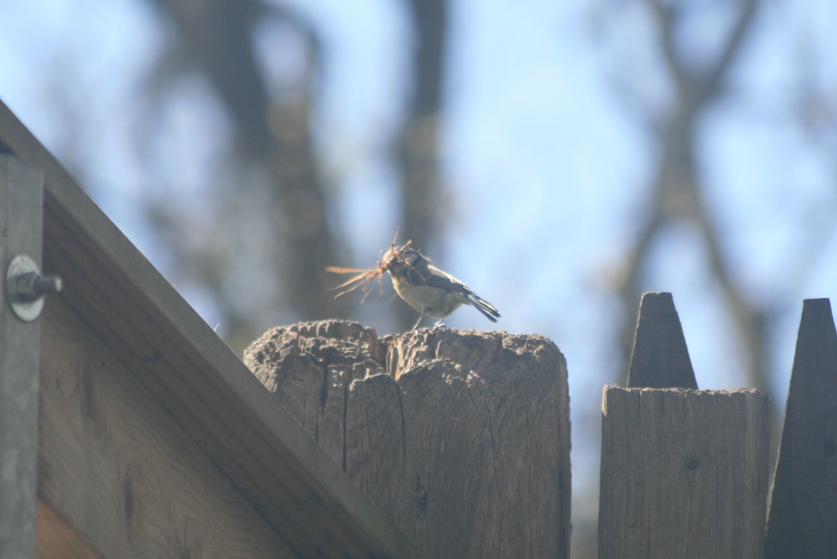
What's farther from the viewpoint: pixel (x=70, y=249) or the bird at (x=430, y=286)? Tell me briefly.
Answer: The bird at (x=430, y=286), by depth.
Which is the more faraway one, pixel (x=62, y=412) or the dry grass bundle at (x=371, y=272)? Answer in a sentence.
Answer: The dry grass bundle at (x=371, y=272) is further.
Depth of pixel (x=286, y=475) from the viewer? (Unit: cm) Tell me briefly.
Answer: About 57.6 centimeters.
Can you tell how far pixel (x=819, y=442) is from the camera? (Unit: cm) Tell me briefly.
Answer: Approximately 62.6 centimeters.
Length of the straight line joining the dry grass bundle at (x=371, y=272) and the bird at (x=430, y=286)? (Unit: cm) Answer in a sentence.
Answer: The distance is about 20.2 centimeters.
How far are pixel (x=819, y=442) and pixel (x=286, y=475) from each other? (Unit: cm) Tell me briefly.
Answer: Around 29.6 centimeters, point to point.
